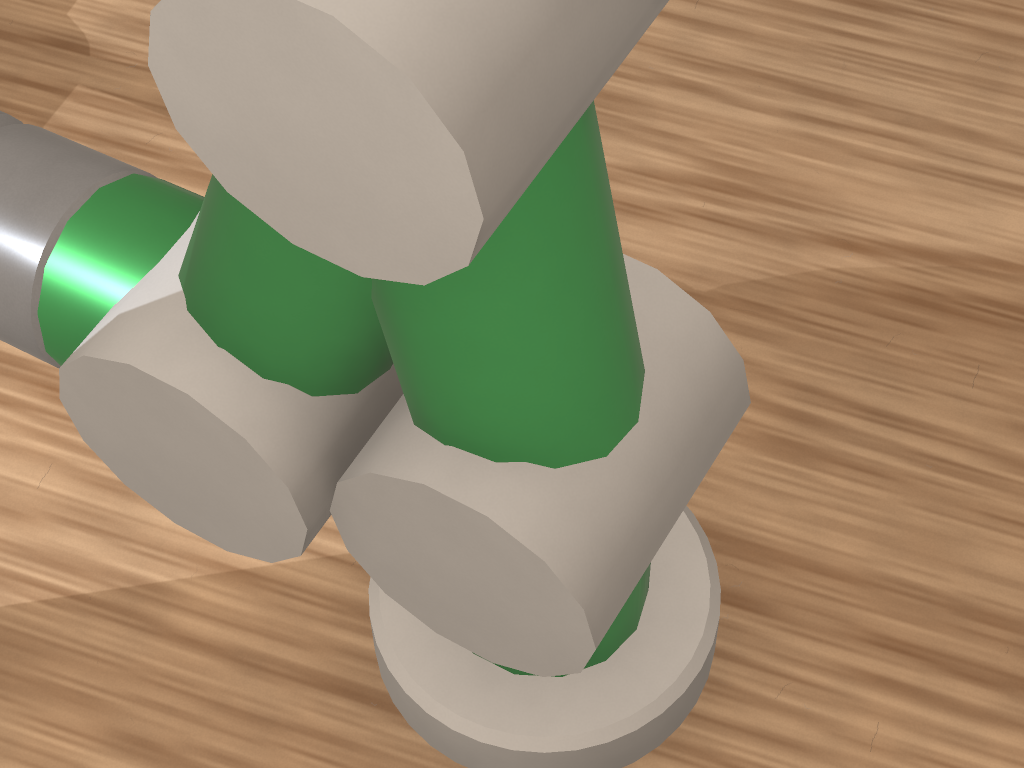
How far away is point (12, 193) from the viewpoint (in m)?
0.676

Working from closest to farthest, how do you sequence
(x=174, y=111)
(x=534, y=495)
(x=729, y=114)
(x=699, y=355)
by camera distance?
(x=174, y=111)
(x=534, y=495)
(x=699, y=355)
(x=729, y=114)

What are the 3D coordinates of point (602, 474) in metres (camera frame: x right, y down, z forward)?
(0.027, 0.027, 0.603)

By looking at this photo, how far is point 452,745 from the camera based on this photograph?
70.6cm

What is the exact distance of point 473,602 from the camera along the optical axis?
0.634m

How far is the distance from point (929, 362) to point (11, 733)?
38.4cm

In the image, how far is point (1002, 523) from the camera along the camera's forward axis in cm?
77.3

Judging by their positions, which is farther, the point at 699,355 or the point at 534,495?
the point at 699,355

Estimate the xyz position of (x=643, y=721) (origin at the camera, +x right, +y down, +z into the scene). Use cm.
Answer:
(4.5, 11.6, 69.4)

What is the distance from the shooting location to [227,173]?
517 millimetres

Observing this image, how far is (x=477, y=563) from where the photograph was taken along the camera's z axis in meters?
0.611

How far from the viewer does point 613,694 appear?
27.41 inches

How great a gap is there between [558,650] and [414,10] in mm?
245

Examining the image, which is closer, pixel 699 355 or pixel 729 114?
pixel 699 355

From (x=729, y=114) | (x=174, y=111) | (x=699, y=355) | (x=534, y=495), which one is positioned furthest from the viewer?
(x=729, y=114)

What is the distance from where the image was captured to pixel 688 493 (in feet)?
2.096

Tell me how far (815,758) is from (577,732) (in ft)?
0.303

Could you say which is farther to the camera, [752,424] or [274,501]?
[752,424]

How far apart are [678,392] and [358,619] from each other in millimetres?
188

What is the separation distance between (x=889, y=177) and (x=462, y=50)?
1.482 ft

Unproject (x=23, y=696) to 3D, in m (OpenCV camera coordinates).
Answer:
(-0.178, 0.114, 0.738)

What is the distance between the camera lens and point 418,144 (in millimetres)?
461

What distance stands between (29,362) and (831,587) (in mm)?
334
